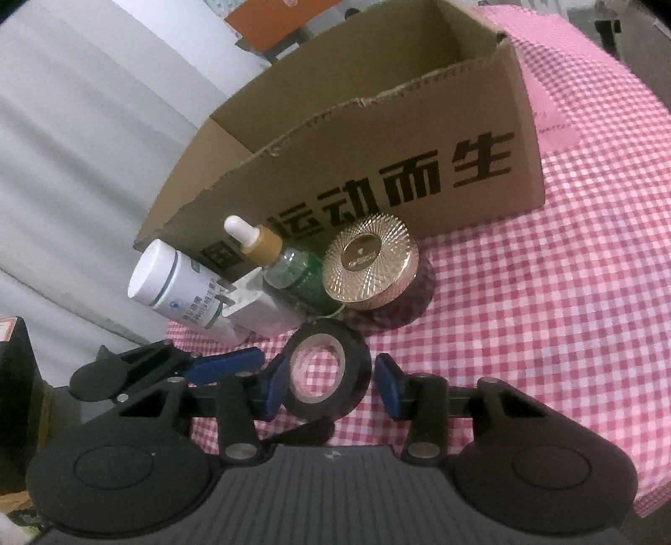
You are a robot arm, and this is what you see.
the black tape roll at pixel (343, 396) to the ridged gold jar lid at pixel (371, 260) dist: 7.3 centimetres
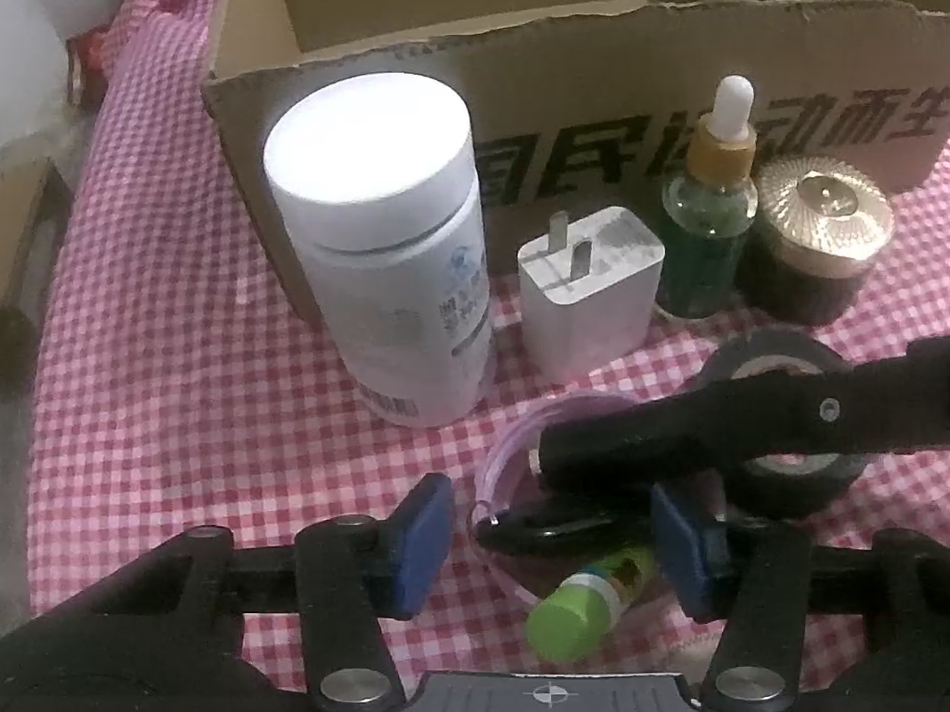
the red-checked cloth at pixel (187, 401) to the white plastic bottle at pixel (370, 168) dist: 14.0 centimetres
